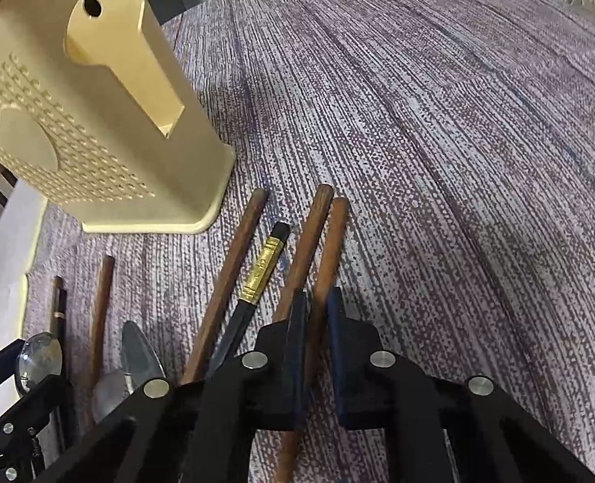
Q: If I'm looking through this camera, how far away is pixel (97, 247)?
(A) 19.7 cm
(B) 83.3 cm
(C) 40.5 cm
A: A
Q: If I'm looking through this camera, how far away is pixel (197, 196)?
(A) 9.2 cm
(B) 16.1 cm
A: B
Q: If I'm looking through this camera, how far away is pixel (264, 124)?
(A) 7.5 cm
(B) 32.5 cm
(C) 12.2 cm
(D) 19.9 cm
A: D
